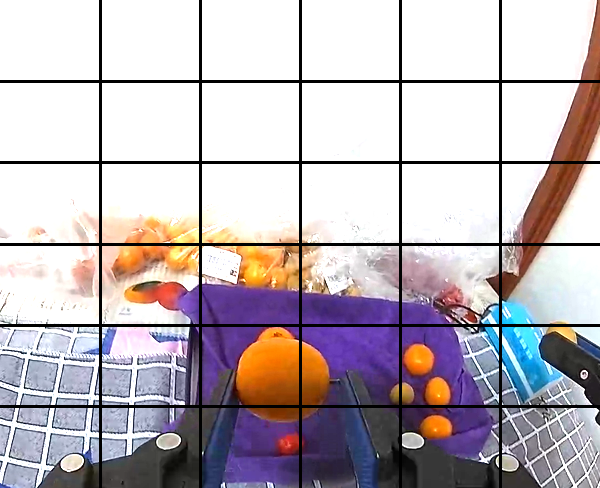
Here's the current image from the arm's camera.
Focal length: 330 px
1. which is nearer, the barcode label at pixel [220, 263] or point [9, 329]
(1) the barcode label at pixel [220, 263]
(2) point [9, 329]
2
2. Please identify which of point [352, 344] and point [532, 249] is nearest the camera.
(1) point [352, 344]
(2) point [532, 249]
1
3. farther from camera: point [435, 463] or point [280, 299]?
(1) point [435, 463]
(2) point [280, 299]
2
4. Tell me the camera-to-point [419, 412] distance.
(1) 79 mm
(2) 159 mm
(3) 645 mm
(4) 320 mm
4
